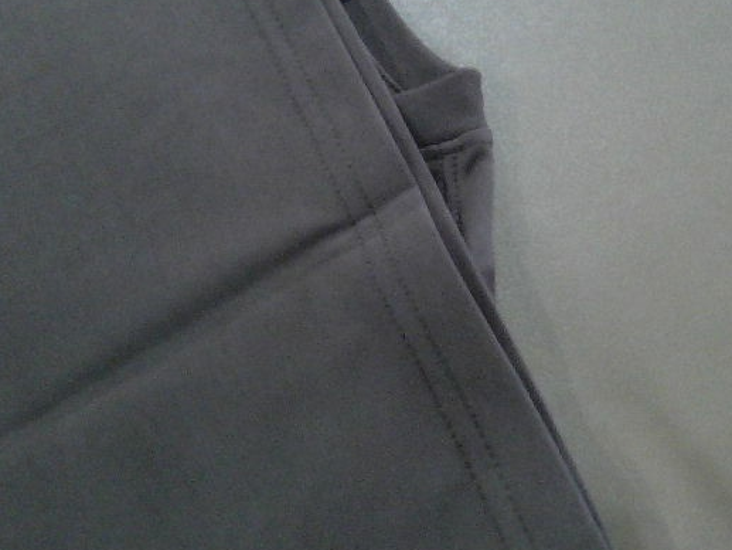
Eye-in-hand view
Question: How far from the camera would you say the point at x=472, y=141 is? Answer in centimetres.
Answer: Roughly 18.4 cm.

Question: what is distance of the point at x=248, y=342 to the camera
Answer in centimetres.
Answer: Approximately 17.6 cm.

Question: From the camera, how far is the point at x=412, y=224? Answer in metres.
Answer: Close to 0.180 m.

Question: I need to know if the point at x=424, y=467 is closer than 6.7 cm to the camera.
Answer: nope

